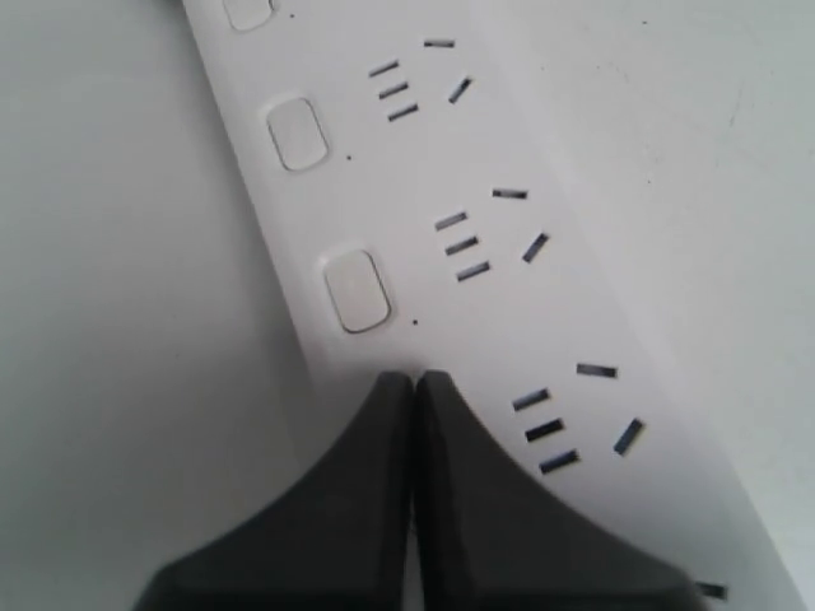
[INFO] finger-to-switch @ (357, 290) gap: 3 centimeters
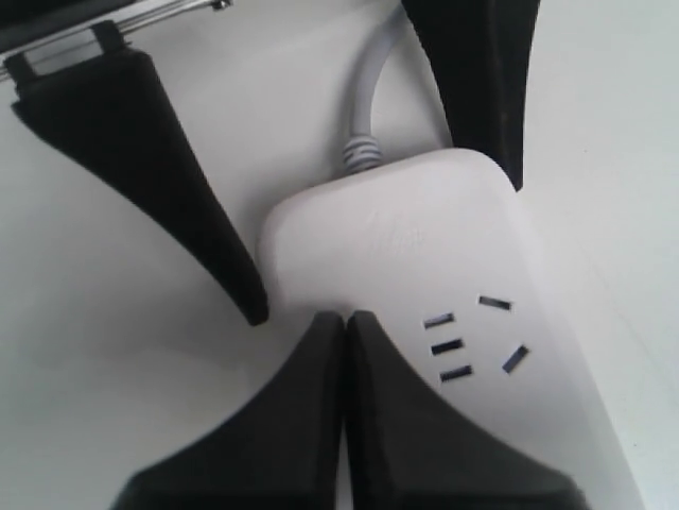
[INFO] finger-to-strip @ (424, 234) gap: 4 centimeters
